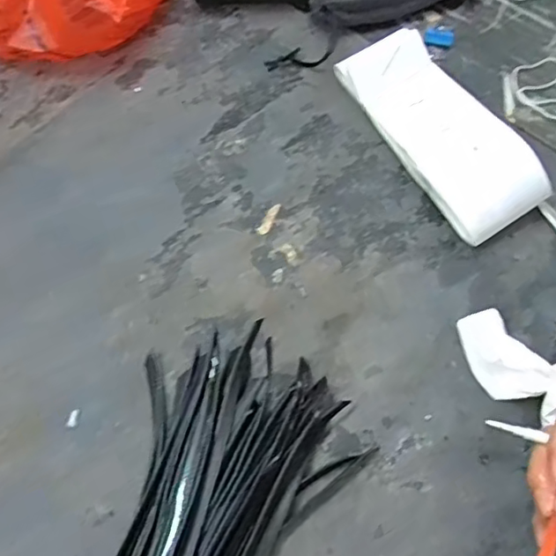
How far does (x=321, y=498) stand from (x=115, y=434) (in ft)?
0.45

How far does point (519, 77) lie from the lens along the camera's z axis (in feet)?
1.68

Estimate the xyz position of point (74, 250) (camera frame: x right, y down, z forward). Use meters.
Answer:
(-0.153, -0.022, 0.463)

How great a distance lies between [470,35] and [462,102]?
0.12 meters

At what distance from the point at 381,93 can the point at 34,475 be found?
0.38 metres

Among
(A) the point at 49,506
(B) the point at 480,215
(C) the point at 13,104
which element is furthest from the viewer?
(C) the point at 13,104

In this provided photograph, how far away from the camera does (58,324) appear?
1.438 feet

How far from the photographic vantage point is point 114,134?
1.695 feet

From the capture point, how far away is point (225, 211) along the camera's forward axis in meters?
0.47

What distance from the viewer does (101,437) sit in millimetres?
403

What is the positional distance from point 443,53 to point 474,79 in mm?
39

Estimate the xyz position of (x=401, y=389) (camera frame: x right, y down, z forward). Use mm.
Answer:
(85, 76, 405)

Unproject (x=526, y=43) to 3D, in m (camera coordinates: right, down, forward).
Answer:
(0.239, -0.226, 0.533)

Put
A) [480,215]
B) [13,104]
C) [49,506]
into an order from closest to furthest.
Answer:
1. [49,506]
2. [480,215]
3. [13,104]

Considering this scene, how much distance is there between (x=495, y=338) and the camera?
393 mm

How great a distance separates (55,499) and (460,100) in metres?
0.41

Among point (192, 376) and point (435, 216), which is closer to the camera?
point (192, 376)

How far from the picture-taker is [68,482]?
391 millimetres

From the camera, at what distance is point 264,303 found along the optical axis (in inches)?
17.41

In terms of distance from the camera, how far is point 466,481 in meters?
0.38

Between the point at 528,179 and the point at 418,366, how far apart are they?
16.5cm

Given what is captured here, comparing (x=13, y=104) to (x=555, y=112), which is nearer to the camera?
(x=555, y=112)

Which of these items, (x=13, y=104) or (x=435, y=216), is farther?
(x=13, y=104)
